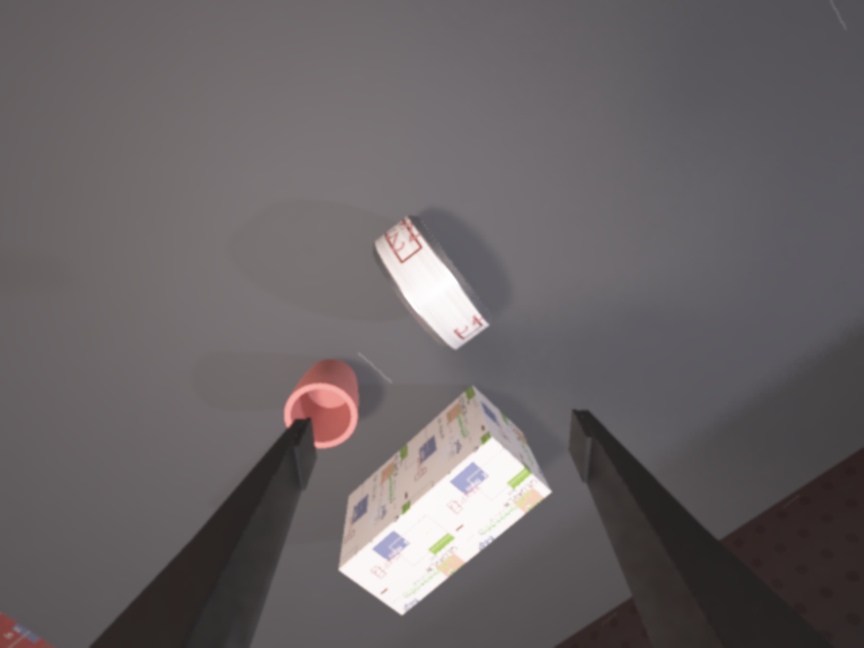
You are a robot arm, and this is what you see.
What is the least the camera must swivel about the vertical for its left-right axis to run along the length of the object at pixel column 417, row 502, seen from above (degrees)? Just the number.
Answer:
44
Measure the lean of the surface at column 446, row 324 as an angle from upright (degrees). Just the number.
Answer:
69
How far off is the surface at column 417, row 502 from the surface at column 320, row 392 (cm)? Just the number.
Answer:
10.9
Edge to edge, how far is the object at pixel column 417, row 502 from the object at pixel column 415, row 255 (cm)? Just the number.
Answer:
5.3
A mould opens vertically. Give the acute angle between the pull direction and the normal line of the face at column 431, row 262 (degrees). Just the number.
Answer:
26
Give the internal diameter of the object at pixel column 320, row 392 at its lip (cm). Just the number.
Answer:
3.9
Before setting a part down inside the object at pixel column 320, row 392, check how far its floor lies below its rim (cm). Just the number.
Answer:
4.5
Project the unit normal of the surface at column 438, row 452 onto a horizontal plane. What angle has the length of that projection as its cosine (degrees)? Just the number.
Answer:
0
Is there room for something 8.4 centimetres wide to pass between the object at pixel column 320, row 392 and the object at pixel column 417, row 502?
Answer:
no
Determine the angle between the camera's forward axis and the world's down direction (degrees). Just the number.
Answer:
18
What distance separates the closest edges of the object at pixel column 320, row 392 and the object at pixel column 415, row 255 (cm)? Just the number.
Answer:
7.0
